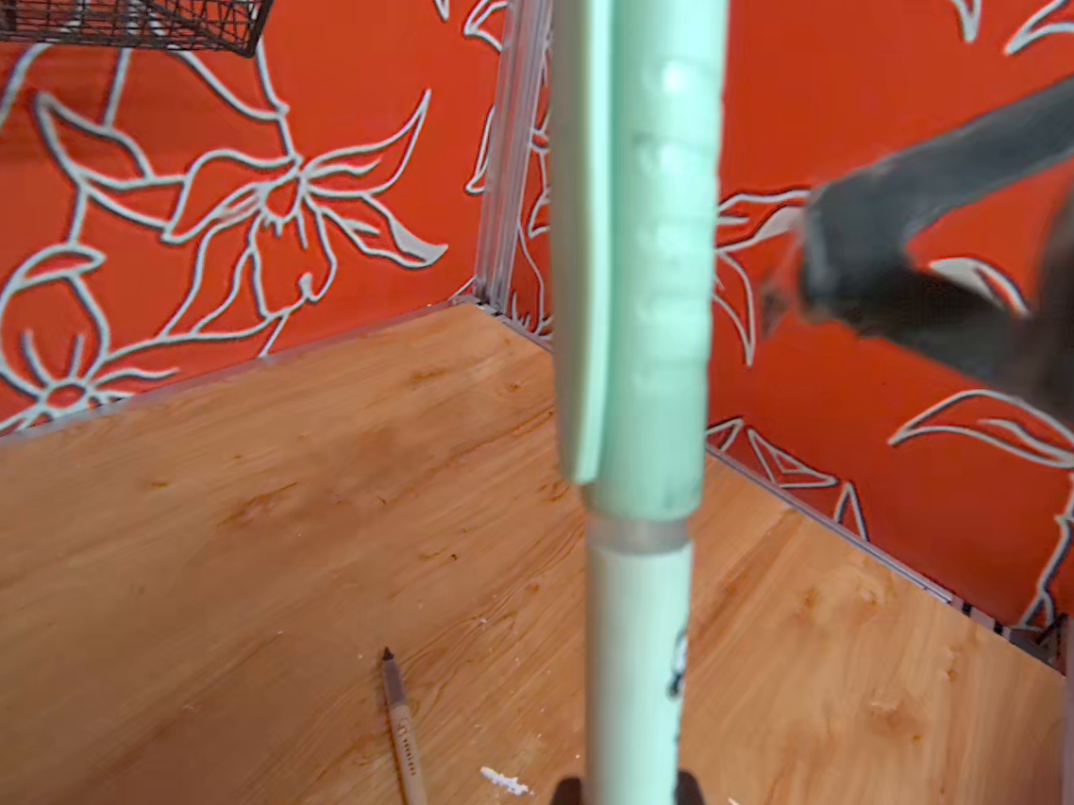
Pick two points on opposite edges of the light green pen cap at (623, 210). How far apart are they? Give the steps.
Actual size ≈ 1.4 cm
Opposite edges: (555, 210), (717, 212)
Size in the image = √((717 - 555)² + (212 - 210)²) = 162 px
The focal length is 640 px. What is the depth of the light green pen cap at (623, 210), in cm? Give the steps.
Distance from the camera = focal length × actual size / size in the image = 640 × 1.4 / 162 = 5.5 cm
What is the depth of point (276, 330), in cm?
62.6
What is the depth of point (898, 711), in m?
0.465
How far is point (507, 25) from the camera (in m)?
0.680
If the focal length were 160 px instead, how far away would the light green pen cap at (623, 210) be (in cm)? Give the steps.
Distance from the camera = focal length × actual size / size in the image = 160 × 1.4 / 162 = 1.4 cm
